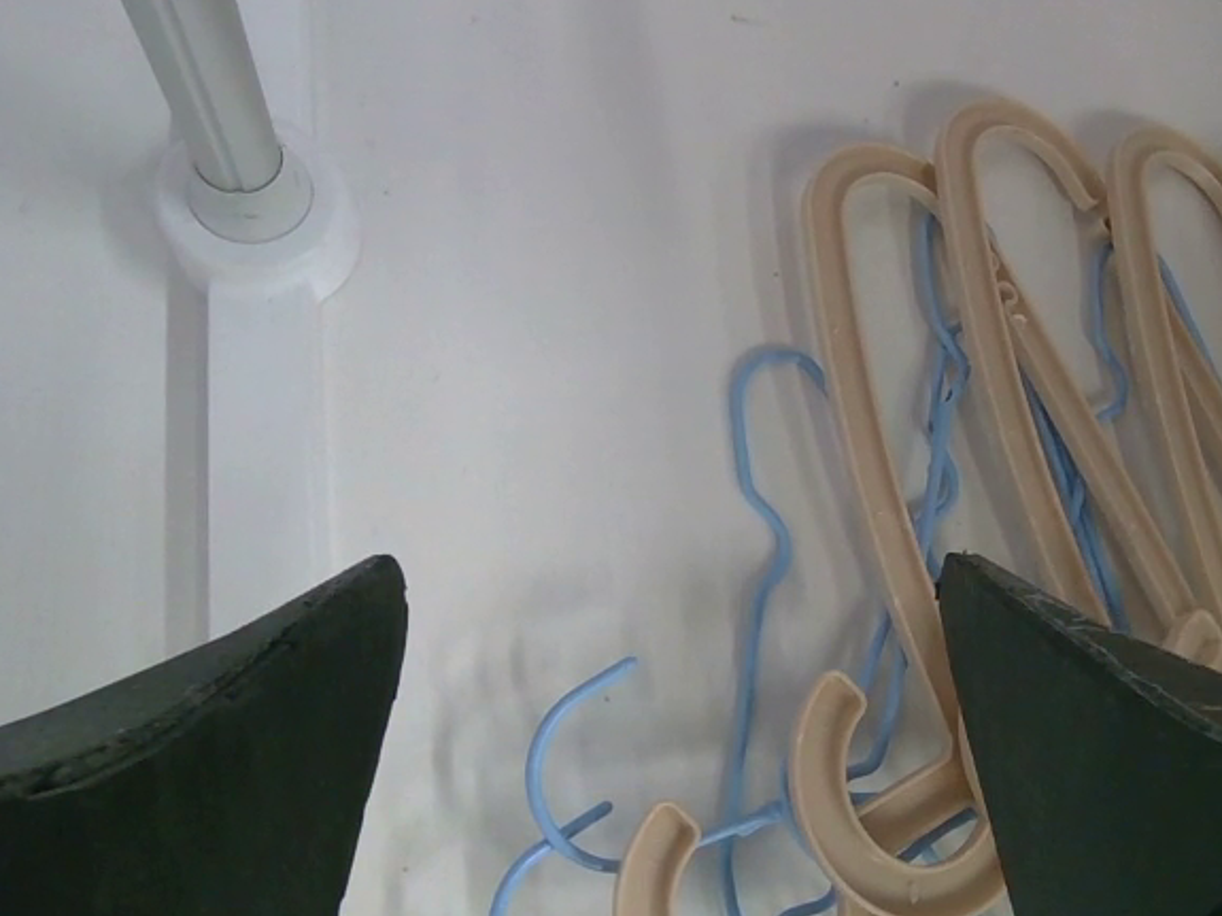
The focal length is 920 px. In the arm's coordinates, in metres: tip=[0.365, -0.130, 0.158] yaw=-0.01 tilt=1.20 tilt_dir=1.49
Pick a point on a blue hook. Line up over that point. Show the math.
Blue hook: at (536, 764)
Spot straight below the gripper: (588, 668)
Error right in the image: about -0.016 m
Error up in the image: about -0.029 m
Image right, in the arm's axes = (cos(yaw), sin(yaw)) = (cos(-0.01), sin(-0.01)) = (1.000, -0.010)
Image up, in the arm's axes = (-sin(yaw), cos(yaw)) = (0.010, 1.000)
Move = error right * image right + error up * image up = -0.016 * (1.000, -0.010) + (-0.029) * (0.010, 1.000) = (-0.016, -0.029) m
New position = tip + move = (0.365, -0.130) + (-0.016, -0.029) = (0.349, -0.159) m
Length of the move = sqrt((-0.016)^2 + (-0.029)^2) = 0.033 m
Lined up to begin with (within 0.02 m)? 0.033 >= 0.02, so no
